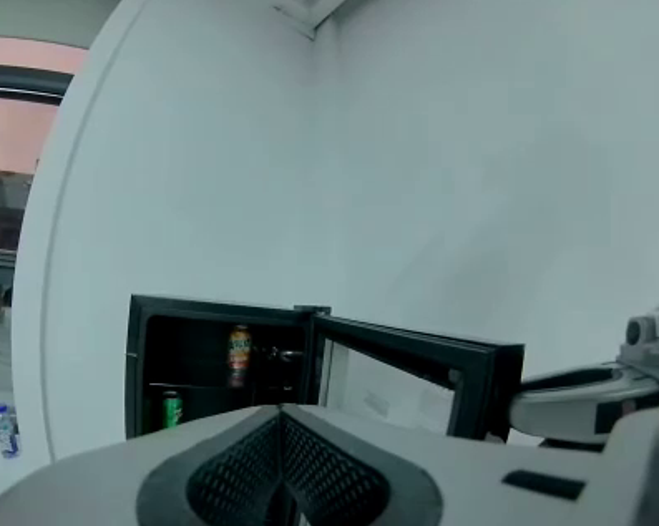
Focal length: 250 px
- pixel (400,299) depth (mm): 800
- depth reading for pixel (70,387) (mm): 425
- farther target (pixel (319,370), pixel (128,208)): pixel (128,208)
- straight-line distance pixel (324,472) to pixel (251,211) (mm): 897
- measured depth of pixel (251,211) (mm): 880
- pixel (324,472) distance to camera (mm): 71
